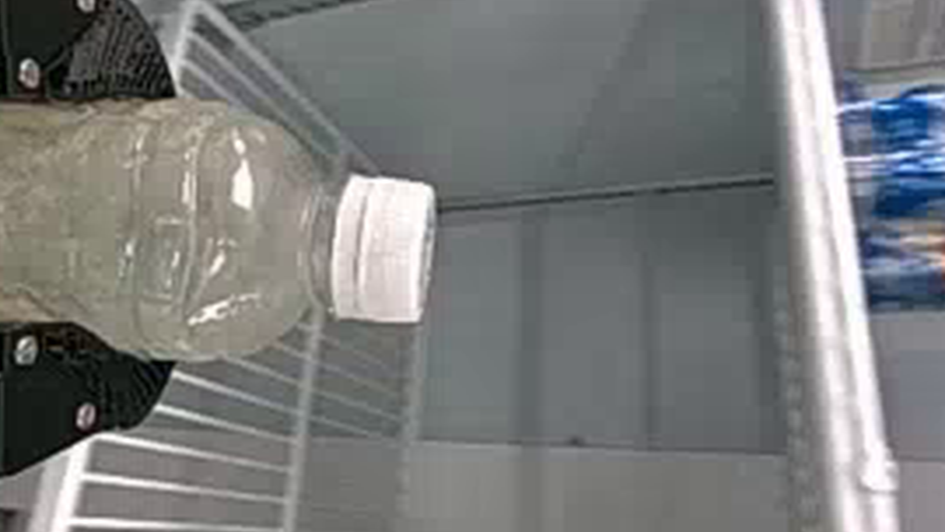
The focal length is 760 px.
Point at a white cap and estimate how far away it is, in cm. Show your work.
Position in the image: (386, 208)
Opposite edges: (375, 321), (389, 181)
Size in pixels = sqrt((389 - 375)^2 + (321 - 181)^2) = 141 px
Physical size ≈ 2.8 cm
Depth = focal length * physical size / size in pixels = 760 * 2.8 / 141 = 15.1 cm
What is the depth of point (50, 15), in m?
0.138
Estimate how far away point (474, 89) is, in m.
0.475
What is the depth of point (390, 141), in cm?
55.2
